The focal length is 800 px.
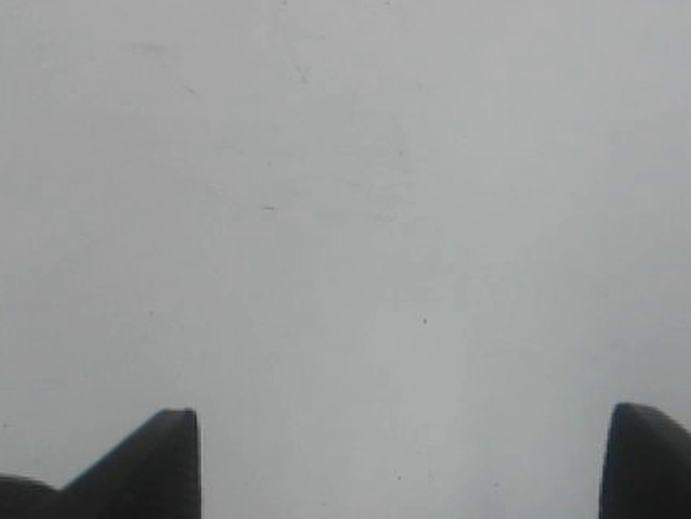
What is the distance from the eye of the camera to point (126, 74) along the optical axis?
43.9 cm

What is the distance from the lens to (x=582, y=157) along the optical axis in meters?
0.422

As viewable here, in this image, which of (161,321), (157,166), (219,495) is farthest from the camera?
(157,166)

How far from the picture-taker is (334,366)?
1.226ft

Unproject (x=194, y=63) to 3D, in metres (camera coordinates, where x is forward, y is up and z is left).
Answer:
(0.443, 0.106, 0.081)

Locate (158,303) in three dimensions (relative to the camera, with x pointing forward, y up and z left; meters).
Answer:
(0.387, -0.021, 0.088)

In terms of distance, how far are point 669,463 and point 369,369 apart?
28.0 cm

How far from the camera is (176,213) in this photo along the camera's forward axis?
0.406 metres

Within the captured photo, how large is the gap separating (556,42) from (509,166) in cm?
8.9

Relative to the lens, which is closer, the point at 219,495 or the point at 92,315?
the point at 219,495

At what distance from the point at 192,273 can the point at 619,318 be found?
0.682 feet

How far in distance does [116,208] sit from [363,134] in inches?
5.11

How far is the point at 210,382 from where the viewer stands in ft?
1.218

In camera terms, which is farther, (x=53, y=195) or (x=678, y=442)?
(x=53, y=195)

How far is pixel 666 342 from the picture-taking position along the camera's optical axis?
380mm

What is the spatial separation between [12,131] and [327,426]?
222 mm

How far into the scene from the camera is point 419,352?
14.82 inches

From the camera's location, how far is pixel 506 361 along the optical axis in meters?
0.375

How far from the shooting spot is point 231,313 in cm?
38.5

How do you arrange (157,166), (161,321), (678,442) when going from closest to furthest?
(678,442) → (161,321) → (157,166)

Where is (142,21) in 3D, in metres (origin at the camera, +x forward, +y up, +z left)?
(0.454, 0.131, 0.111)

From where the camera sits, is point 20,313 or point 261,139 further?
point 261,139

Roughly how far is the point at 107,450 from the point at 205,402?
1.78 inches
